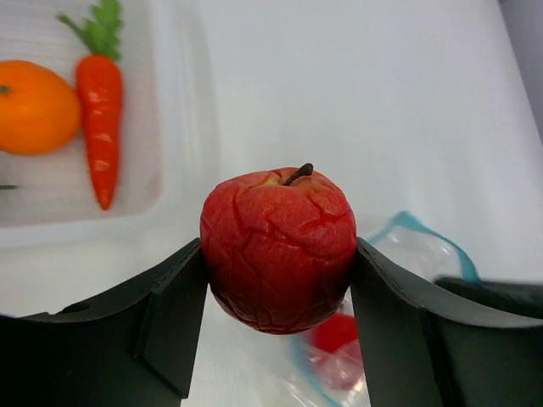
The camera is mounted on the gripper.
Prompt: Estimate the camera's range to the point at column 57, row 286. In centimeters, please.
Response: About 28.8 cm

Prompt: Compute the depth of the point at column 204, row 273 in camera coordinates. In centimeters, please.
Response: About 13.5 cm

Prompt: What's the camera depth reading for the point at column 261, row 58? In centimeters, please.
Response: About 42.0 cm

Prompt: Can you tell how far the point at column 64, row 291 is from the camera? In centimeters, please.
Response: About 28.9 cm

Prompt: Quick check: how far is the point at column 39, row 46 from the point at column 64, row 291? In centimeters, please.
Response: About 23.7 cm

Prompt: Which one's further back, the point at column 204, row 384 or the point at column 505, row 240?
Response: The point at column 505, row 240

